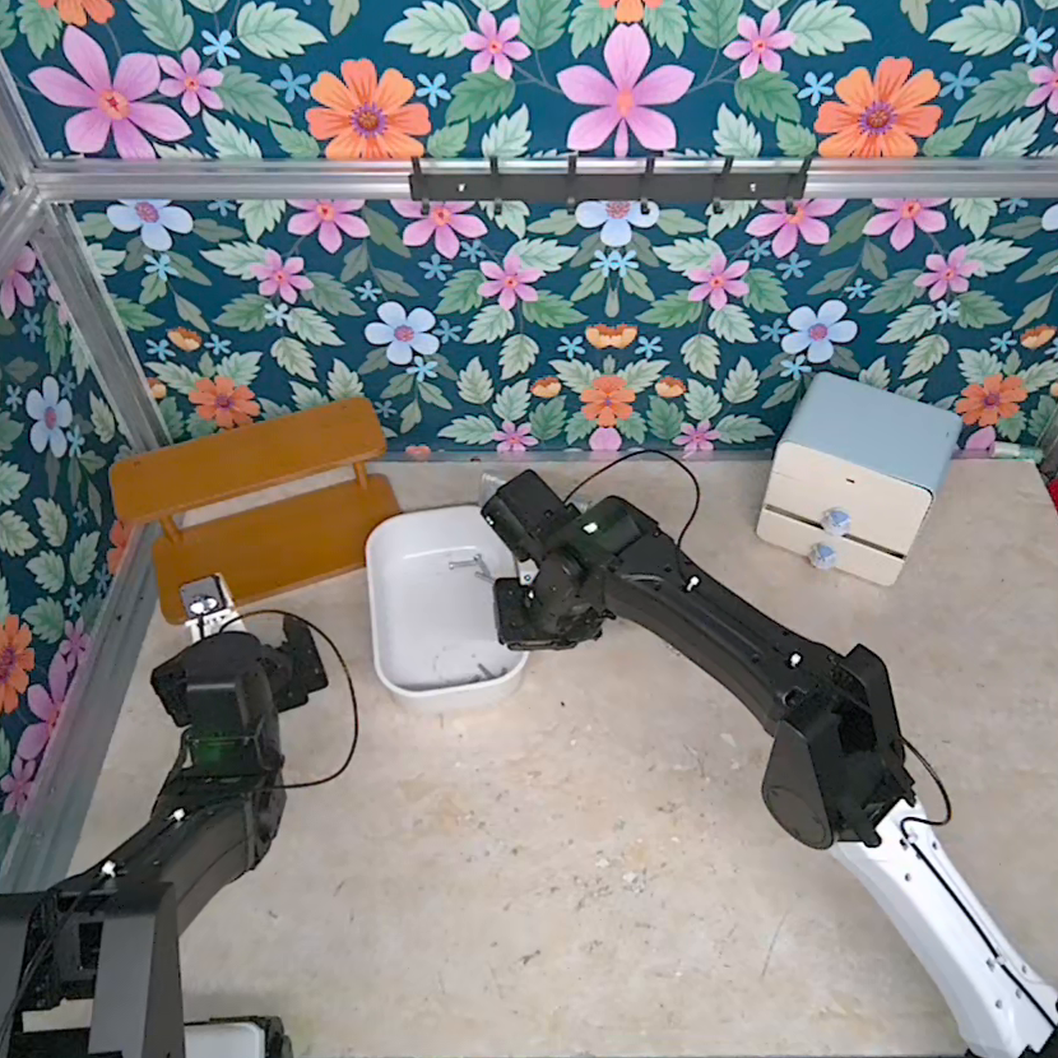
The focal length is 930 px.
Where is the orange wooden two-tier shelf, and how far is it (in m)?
(273, 504), 1.175 m
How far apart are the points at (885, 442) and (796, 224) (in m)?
0.257
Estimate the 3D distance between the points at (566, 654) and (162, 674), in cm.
42.0
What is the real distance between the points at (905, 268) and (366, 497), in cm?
69.5
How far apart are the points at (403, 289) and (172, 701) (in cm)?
52.1
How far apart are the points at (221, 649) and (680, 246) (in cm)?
65.1
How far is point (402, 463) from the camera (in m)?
1.228
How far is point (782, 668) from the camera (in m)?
0.644
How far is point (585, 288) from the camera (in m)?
1.077
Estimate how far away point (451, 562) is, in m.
1.112
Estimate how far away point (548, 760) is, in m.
0.958
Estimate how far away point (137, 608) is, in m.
1.101
